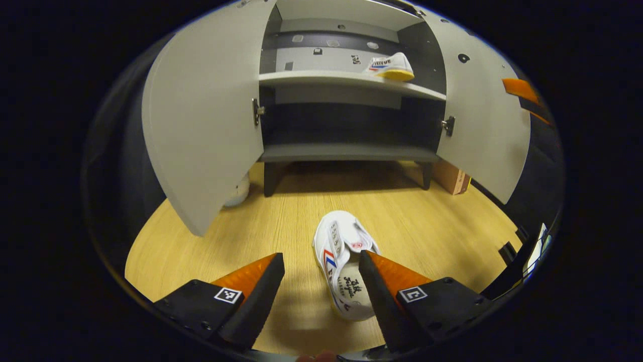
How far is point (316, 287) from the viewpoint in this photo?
184 millimetres

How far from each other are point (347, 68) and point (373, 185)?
49.5 centimetres

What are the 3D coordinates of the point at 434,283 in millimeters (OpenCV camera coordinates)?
(71, 71, 61)

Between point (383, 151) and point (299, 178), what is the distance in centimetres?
23.4

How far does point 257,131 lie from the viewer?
285 millimetres

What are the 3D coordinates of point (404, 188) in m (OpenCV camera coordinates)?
(0.231, 0.018, 0.396)

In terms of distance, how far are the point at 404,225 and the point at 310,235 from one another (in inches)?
7.37

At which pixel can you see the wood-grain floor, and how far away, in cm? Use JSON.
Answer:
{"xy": [226, 236], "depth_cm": 25.1}

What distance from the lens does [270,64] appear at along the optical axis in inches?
14.78

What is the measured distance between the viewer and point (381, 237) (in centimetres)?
26.3

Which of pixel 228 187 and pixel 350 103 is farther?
pixel 350 103

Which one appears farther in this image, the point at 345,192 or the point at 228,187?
the point at 345,192

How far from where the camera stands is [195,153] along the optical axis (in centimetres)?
11.8

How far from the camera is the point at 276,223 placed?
11.50 inches

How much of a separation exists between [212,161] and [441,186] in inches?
22.05

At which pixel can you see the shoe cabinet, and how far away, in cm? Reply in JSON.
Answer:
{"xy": [346, 151], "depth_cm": 34.6}

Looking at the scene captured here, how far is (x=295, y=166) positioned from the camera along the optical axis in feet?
1.617

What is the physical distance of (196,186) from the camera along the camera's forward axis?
122 millimetres

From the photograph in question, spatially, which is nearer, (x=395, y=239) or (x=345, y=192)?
(x=395, y=239)
